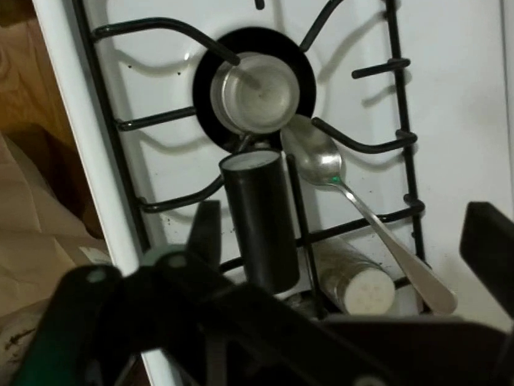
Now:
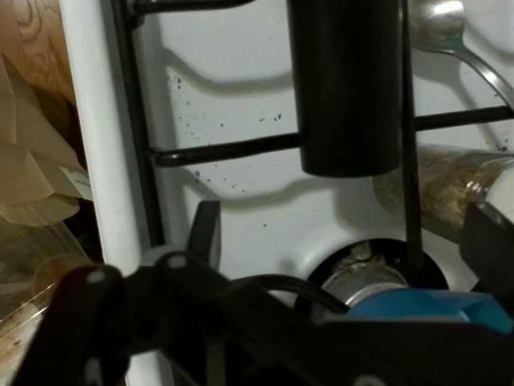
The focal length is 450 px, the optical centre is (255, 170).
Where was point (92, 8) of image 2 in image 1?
[115, 201]
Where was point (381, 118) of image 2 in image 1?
[284, 263]
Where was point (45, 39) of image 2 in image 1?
[16, 76]
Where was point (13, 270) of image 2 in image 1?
hidden
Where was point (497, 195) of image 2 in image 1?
[350, 290]
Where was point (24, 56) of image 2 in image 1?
out of view
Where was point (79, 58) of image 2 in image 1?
[111, 229]
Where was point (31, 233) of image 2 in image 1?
hidden
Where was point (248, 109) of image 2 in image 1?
hidden
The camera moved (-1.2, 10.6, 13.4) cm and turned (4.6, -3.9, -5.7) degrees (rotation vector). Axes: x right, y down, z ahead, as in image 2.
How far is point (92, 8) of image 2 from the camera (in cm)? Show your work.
Match in image 1: (115, 201)
Lens distortion: small
Corrected for the turn = (115, 201) rotated by (-4.6, 3.9, 5.7) degrees = (143, 224)
Parallax in y = 224 − 8 = 216 px
Pixels from centre = 224 − 170 = 54 px
Depth = (focal length × move down − pixels from centre × move ahead) / parallax = (450 × 10.6 − 54 × 13.4) / 216 = (4770 − 723.6) / 216 = 4046.4 / 216 = 18.7 cm
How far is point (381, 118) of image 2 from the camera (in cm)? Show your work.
Match in image 1: (284, 263)
Lens distortion: small
Corrected for the turn = (284, 263) rotated by (-4.6, 3.9, 5.7) degrees = (304, 306)
Parallax in y = 306 − 118 = 188 px
Pixels from centre = 306 − 170 = 136 px
Depth = (focal length × move down − pixels from centre × move ahead) / parallax = (450 × 10.6 − 136 × 13.4) / 188 = (4770 − 1822.4) / 188 = 2947.6 / 188 = 15.7 cm
